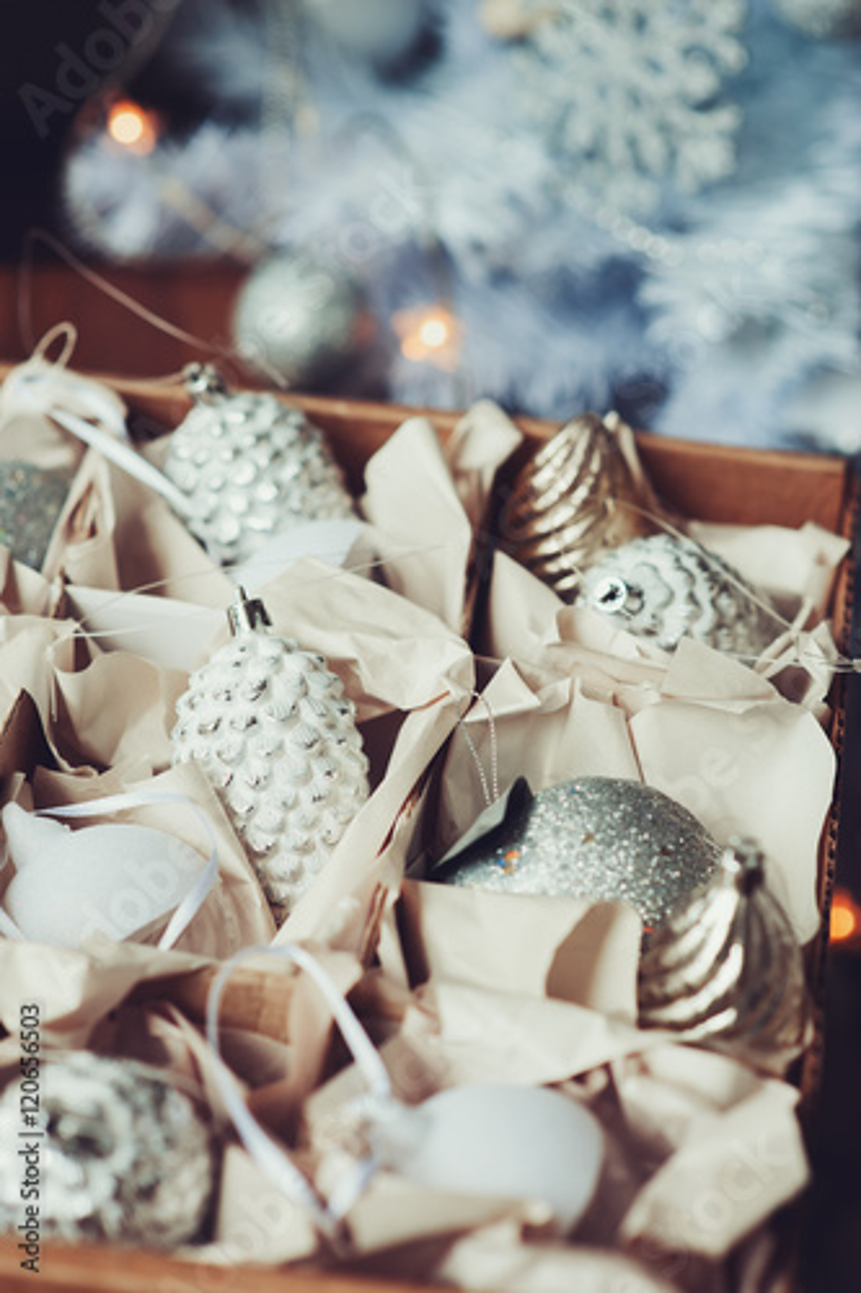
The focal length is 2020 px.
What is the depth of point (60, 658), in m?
0.59
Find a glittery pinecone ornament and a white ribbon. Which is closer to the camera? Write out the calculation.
Glittery pinecone ornament: pixel (275, 751), depth ≈ 53.8 cm
White ribbon: pixel (249, 1123), depth ≈ 44.8 cm
Depths: 44.8 < 53.8
Closer to the camera: white ribbon
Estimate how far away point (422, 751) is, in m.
0.56
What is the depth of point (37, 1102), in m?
0.45
